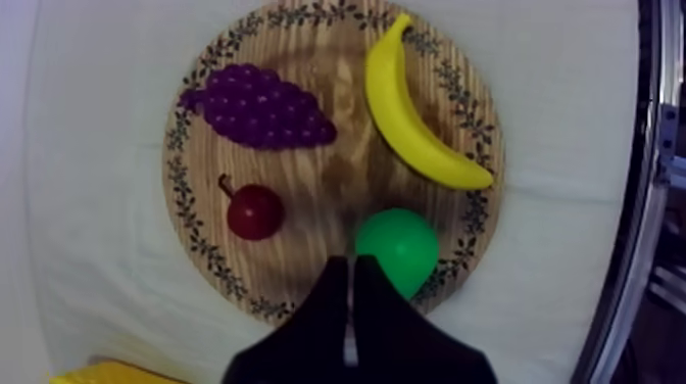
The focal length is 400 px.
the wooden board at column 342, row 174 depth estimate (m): 0.37
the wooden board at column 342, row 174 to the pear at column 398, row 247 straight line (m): 0.10
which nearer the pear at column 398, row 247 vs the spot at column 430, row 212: pear at column 398, row 247
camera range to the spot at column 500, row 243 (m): 0.35
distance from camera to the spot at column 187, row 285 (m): 0.41
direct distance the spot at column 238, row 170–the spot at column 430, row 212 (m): 0.19
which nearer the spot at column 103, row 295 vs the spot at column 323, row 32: spot at column 323, row 32
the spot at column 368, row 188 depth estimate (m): 0.37
